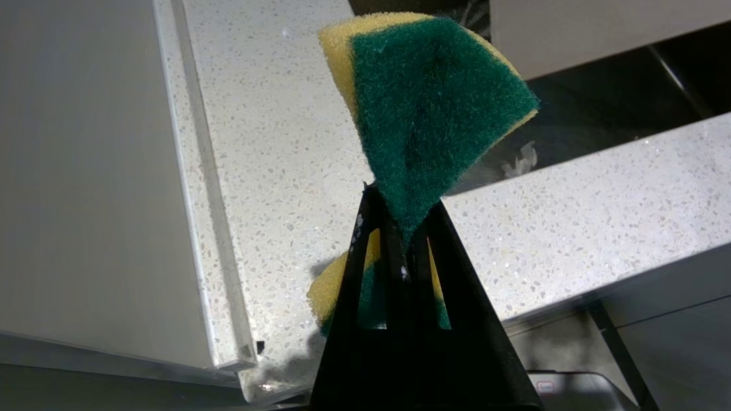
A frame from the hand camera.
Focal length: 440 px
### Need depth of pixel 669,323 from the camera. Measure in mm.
Measured from the camera, pixel 669,323 is 821 mm away.

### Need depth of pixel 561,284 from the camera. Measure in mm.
Measured from the camera, pixel 561,284 is 305 mm away.

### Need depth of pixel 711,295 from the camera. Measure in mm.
Measured from the camera, pixel 711,295 is 716 mm away.

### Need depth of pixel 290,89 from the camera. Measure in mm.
Measured from the camera, pixel 290,89 is 385 mm away.

